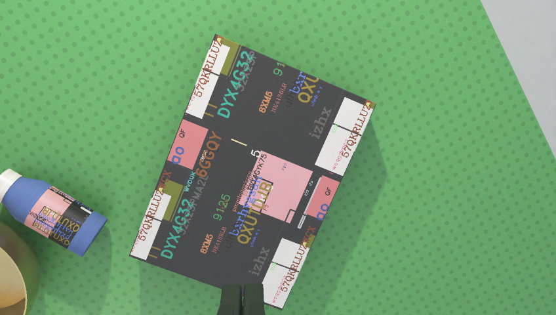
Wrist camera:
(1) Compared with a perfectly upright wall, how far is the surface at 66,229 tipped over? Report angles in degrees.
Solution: 81 deg
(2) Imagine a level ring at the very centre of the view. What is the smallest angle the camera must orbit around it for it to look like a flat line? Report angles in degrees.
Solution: 77 deg
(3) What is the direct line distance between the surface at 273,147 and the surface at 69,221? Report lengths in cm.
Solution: 20 cm
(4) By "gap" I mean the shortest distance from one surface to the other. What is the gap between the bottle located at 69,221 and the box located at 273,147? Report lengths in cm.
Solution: 3 cm
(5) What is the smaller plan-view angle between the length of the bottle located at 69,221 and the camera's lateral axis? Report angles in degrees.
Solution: 34 deg
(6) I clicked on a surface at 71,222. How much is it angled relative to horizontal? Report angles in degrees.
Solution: 31 deg
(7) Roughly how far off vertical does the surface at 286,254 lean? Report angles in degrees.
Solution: 90 deg
